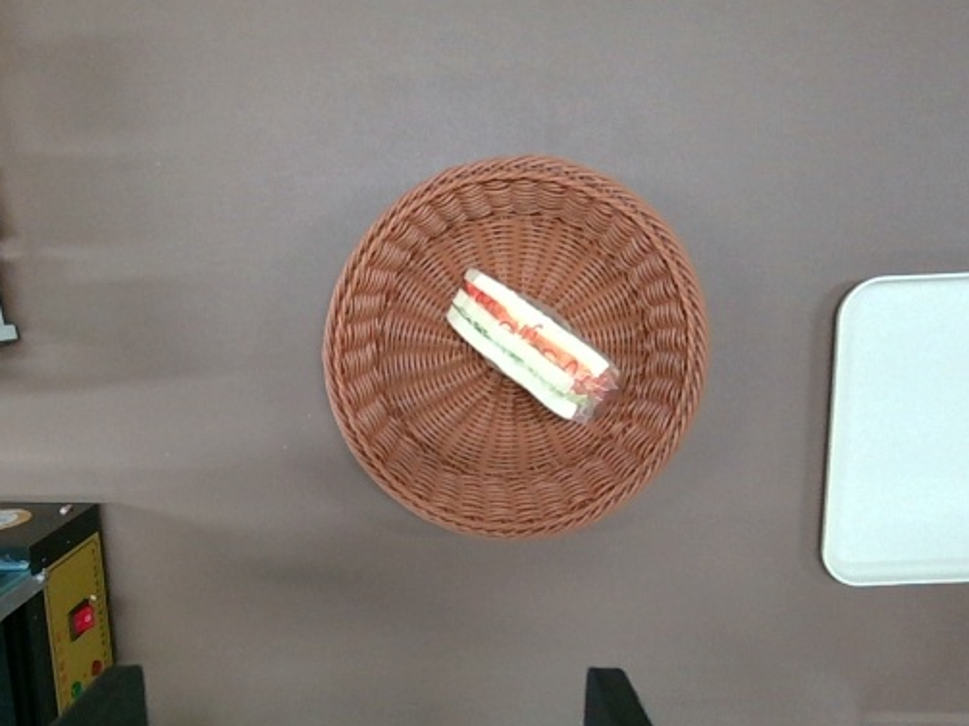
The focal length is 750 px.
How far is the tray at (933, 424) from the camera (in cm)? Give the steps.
True size ≈ 26.4 cm
Edge pixels: (930, 276), (930, 582)
Size in the image = 582 − 276 = 306 px
Distance = focal length × true size / size in the image = 750 × 26.4 / 306 = 64.7 cm
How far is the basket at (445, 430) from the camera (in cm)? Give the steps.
True size ≈ 29.2 cm
Edge pixels: (324, 346), (706, 346)
Size in the image = 706 − 324 = 382 px
Distance = focal length × true size / size in the image = 750 × 29.2 / 382 = 57.3 cm
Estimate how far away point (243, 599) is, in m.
0.679
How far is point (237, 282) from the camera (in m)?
0.624
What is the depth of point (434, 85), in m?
0.589
